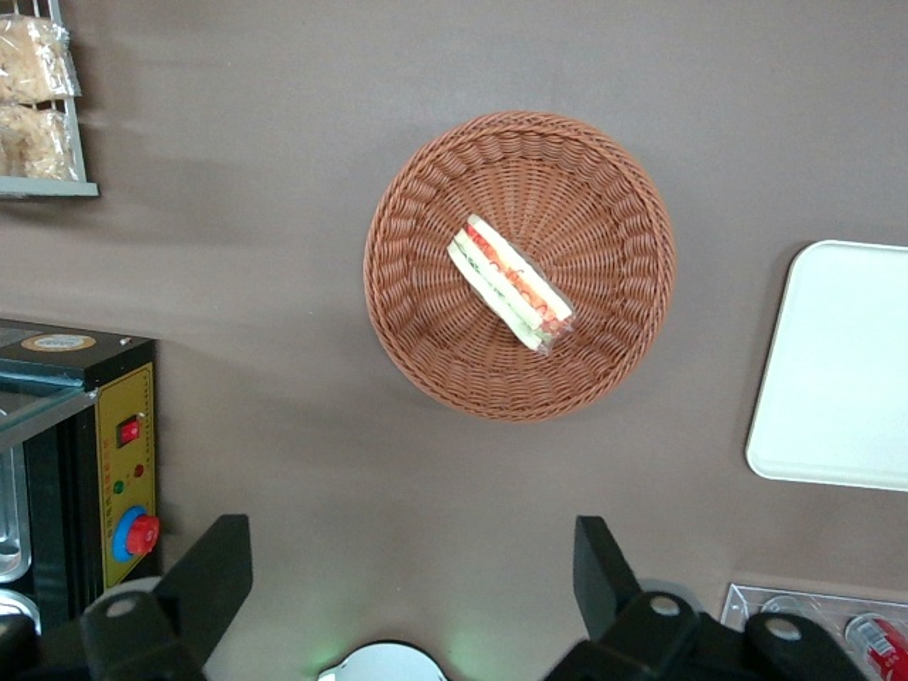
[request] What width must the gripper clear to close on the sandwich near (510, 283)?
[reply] roughly 5.2 centimetres
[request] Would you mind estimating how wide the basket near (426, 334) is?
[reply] About 29.4 centimetres across.
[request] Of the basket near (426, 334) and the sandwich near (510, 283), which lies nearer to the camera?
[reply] The sandwich, I think.
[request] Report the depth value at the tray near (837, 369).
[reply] Its depth is about 59.0 centimetres.
